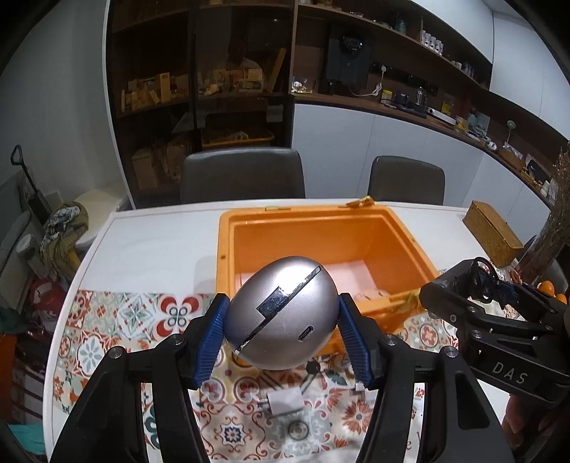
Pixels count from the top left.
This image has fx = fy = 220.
I'd like the distance from the camera to the tiled tablecloth at column 118, row 321.
Answer: 31.3 centimetres
How much more depth does the spot at pixel column 353, row 179 have than the spot at pixel column 361, row 366?
Answer: 100.3 centimetres
Quick one: depth of the spot at pixel column 208, row 412?
Answer: 23.2 centimetres
So how far away from us is the spot at pixel column 252, row 413 in this picture?
Answer: 23.9 centimetres
Give the depth of the spot at pixel column 320, row 373 relative to the camera.
Answer: 29.1 centimetres
Give me the range from the camera to the spot at pixel column 184, row 363.
Answer: 6.3 centimetres
